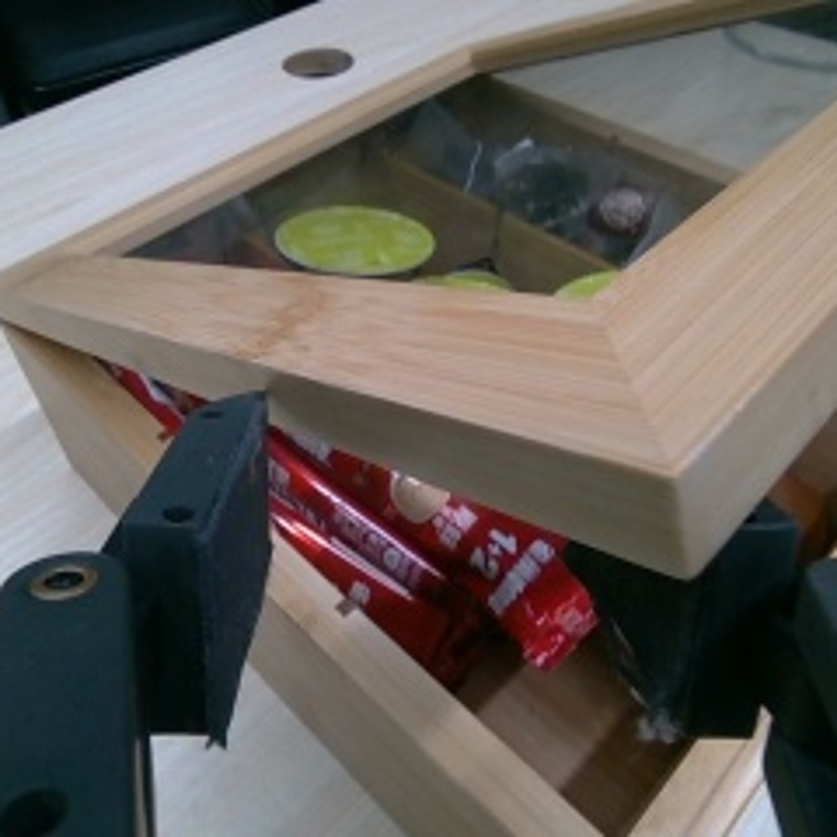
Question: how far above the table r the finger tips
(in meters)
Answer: 0.135

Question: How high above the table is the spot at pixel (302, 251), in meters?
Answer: 0.078

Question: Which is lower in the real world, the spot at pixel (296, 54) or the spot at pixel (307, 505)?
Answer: spot at pixel (296, 54)

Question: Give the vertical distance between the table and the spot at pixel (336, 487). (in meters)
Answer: 0.073

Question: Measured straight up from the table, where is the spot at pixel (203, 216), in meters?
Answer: 0.082

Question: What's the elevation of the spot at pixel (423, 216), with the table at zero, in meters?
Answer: 0.071

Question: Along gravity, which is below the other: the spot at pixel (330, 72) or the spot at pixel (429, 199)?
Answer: spot at pixel (330, 72)

